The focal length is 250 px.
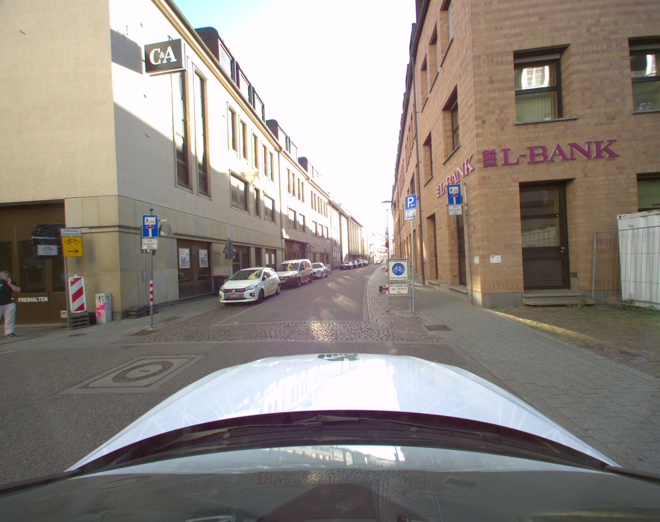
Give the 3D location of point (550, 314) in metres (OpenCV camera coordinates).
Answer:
(5.22, 1.32, 5.98)

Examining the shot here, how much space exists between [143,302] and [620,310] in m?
13.9

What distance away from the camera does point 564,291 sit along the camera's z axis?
278 inches

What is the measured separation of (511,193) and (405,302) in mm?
4658

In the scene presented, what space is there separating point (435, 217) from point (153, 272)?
11.8 meters

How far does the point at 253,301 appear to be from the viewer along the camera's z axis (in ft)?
32.8

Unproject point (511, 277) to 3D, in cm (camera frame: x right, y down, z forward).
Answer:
(513, 51, 717)

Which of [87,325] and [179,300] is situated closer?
[87,325]

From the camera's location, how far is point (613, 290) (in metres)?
6.87

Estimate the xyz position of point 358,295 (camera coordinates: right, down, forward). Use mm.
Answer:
(1088, 1561, 11055)

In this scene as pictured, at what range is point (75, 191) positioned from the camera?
7.99m

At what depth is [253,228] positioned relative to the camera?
17370 millimetres

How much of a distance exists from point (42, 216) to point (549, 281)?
55.4 ft

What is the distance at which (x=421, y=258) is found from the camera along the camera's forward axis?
13.5 m

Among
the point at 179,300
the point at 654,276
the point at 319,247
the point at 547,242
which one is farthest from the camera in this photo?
the point at 319,247

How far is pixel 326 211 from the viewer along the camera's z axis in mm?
40146

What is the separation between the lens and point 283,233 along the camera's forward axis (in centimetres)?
2325

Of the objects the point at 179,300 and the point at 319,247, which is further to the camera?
the point at 319,247

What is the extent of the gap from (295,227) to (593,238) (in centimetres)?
2326

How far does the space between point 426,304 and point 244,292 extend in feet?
22.2

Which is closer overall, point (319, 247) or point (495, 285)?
point (495, 285)

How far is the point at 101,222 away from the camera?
315 inches

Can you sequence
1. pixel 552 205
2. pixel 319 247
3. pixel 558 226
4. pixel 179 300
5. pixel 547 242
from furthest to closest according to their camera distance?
pixel 319 247
pixel 179 300
pixel 547 242
pixel 552 205
pixel 558 226
